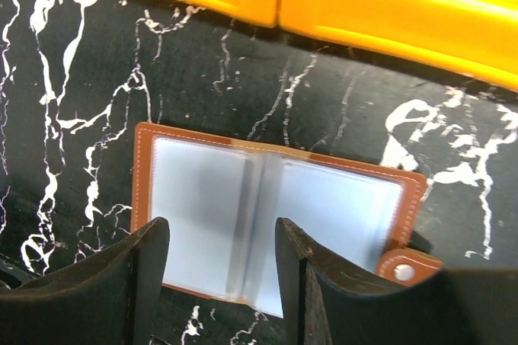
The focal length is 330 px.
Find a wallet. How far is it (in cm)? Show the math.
Pixel: (219, 183)
Opposite edges: (132, 205), (435, 258)
Apparent size = √((435 - 132)² + (258 - 205)²) = 308 px
Physical size ≈ 17.1 cm
Depth = focal length · physical size / apparent size = 330 · 17.1 / 308 = 18.3 cm
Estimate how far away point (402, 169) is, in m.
0.168
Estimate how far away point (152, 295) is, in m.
0.121
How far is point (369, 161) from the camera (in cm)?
17.1
